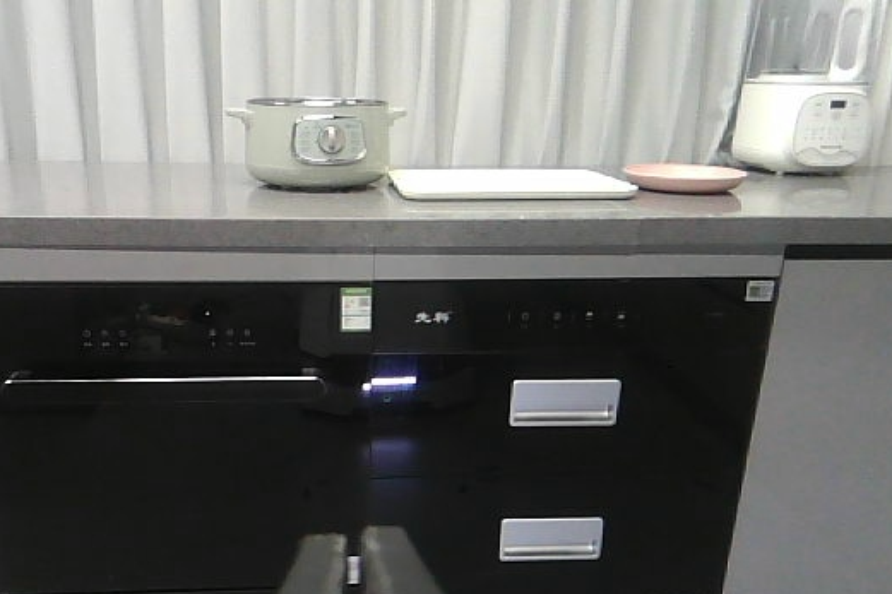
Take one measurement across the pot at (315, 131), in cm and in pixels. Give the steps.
True size ≈ 13.4 cm
Edge pixels: (315, 98), (315, 189)
Size in pixels = 189 − 98 = 91 px
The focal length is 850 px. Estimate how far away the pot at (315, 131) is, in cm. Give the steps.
Depth = focal length × true size ÷ size in pixels = 850 × 13.4 ÷ 91 = 125.2 cm
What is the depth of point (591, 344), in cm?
118.1
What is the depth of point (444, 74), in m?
1.683
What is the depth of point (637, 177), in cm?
140.8
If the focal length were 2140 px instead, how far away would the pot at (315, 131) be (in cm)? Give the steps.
Depth = focal length × true size ÷ size in pixels = 2140 × 13.4 ÷ 91 = 315.1 cm
